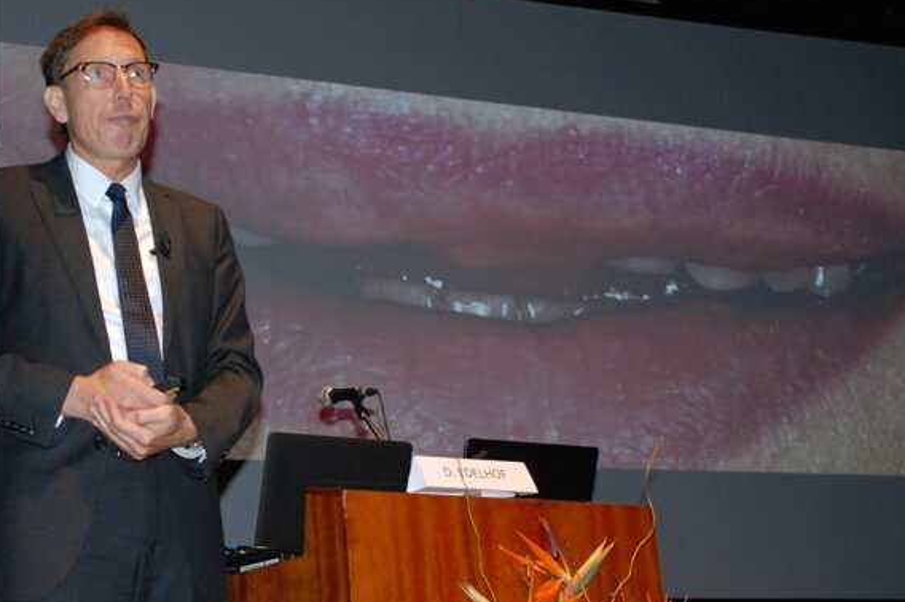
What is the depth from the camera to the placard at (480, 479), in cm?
362.7
